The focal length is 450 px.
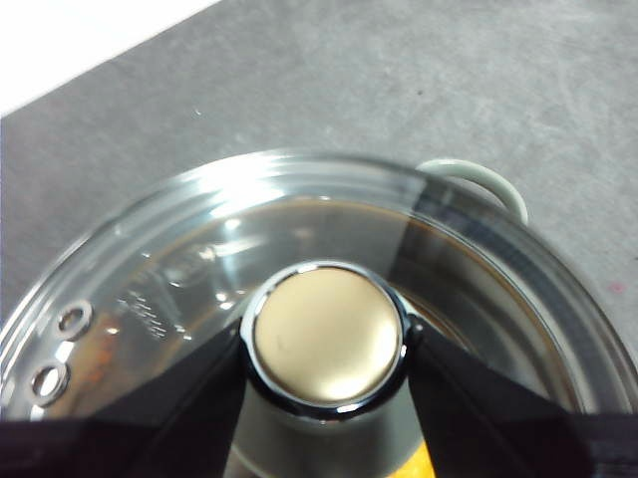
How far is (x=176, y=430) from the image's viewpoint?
0.260ft

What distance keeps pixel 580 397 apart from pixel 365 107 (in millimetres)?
343

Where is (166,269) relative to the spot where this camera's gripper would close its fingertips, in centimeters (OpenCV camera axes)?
(-7.6, -1.3, 8.5)

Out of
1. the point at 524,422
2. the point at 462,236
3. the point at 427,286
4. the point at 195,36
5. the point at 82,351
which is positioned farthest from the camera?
the point at 195,36

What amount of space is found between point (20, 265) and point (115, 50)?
0.270 m

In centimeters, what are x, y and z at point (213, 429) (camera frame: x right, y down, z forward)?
(-2.4, 4.1, 9.7)

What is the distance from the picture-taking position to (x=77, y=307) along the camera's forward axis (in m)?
0.189

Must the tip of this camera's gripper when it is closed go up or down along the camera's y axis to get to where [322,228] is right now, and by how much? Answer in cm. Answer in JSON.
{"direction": "up", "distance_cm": 3.3}

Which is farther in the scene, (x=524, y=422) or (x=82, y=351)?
(x=82, y=351)

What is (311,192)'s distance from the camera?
239 millimetres

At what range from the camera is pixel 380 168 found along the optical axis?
9.20 inches

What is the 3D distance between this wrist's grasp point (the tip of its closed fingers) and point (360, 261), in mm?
127

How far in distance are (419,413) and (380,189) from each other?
14.2cm

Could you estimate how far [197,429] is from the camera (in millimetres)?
88

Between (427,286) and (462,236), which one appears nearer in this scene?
(462,236)

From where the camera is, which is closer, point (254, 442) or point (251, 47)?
point (254, 442)

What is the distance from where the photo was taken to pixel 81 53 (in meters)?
0.471

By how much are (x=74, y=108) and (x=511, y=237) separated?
42.8 cm

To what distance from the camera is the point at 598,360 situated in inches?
7.22

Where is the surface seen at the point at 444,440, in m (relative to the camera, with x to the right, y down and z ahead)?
(0.025, 0.043, 0.097)

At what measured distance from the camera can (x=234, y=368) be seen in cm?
10.9

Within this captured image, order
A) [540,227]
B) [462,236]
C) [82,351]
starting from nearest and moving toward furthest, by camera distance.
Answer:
1. [82,351]
2. [462,236]
3. [540,227]

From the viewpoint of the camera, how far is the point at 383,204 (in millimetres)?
237

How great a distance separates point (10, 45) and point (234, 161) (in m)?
0.334

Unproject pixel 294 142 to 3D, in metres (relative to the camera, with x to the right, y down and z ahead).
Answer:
(-0.030, -0.092, 0.426)

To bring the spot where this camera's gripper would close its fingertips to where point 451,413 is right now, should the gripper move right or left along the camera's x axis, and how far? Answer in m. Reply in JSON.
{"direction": "right", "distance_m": 0.025}

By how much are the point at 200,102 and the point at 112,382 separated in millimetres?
328
